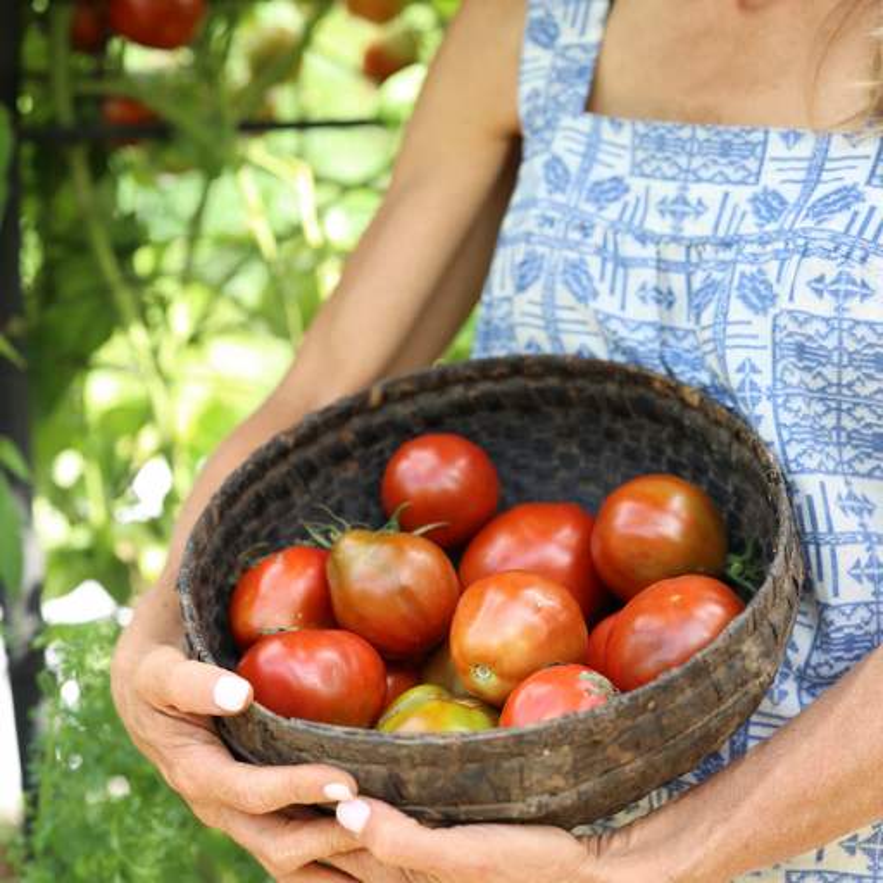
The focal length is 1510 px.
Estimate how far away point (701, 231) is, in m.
0.728
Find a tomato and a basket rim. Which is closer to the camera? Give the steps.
Tomato: at (318, 676), depth ~ 63.9 cm
Basket rim: at (440, 382), depth ~ 78.3 cm
Depths: 63.9 < 78.3
Closer: tomato
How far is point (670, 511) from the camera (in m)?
0.691
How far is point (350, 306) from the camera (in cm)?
83.2
